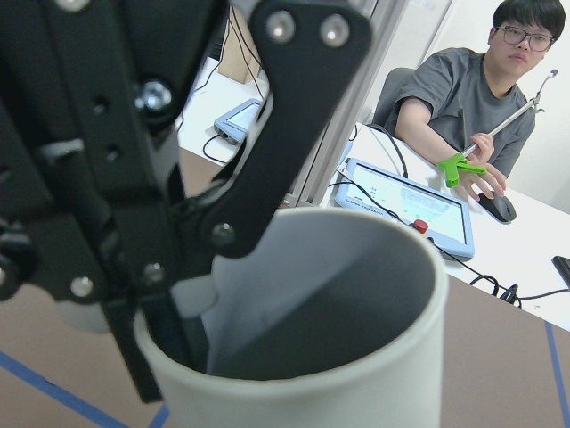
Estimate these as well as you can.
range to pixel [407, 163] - 113.5 centimeters
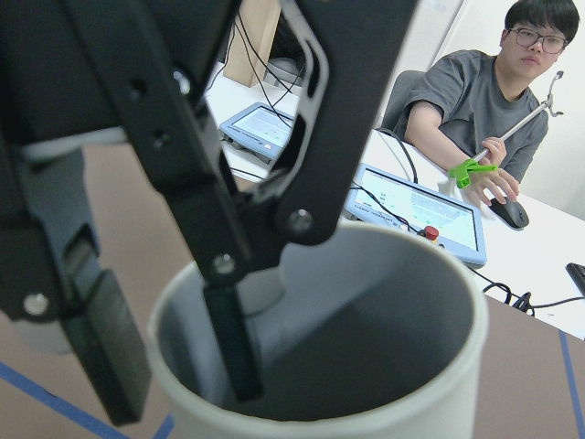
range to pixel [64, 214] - 10.1 centimeters
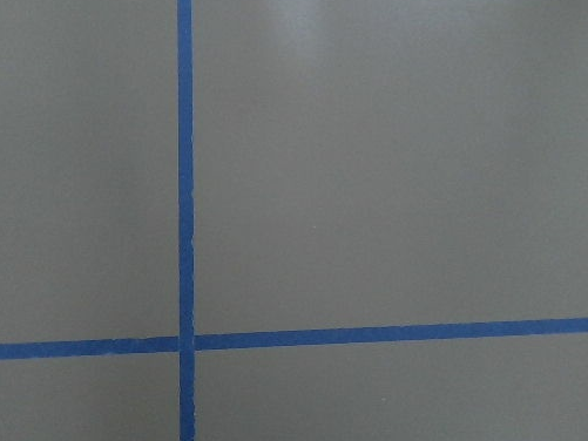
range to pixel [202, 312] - 36.8 centimeters
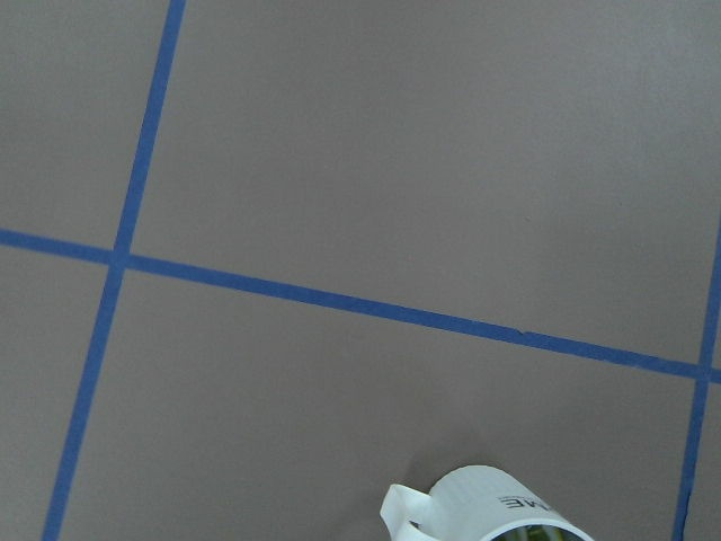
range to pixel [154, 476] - 32.9 centimeters
